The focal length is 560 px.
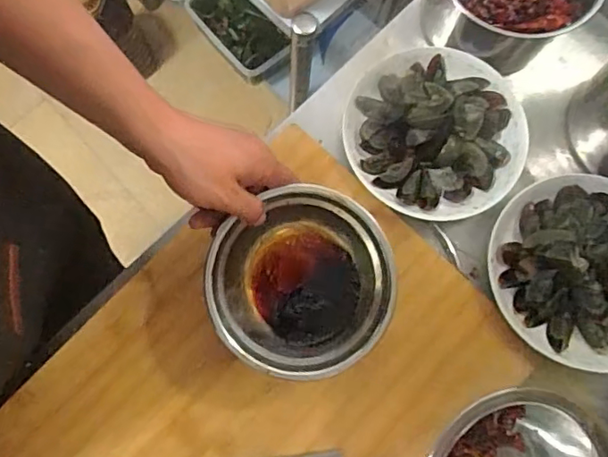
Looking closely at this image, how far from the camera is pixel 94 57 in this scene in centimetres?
36.3

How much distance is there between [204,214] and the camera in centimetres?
45.2

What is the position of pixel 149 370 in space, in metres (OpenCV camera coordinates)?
(-0.142, 0.128, 0.518)

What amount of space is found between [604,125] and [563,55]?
0.297 ft

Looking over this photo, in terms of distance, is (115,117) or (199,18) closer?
(115,117)

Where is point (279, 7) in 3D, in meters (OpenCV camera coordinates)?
(-0.035, -0.325, 0.793)

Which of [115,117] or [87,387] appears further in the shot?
[87,387]

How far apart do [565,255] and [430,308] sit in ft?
0.414

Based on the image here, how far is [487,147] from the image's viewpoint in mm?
549

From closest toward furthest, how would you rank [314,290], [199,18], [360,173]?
[314,290] → [360,173] → [199,18]

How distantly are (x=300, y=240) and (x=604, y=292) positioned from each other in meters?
0.275

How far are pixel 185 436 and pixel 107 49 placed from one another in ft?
1.101

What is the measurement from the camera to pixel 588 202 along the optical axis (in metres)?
0.543

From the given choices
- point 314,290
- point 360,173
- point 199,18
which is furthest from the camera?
point 199,18

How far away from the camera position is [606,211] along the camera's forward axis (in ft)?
1.787

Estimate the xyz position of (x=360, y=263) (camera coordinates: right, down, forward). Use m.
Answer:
(0.048, 0.029, 0.491)

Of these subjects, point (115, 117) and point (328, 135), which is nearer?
point (115, 117)

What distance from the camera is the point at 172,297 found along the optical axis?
0.528 metres

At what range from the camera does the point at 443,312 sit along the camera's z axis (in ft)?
1.723

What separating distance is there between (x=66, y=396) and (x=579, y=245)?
48.4cm

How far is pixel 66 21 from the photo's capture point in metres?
0.350

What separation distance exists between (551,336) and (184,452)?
13.45 inches

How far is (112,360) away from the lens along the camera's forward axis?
0.520 metres
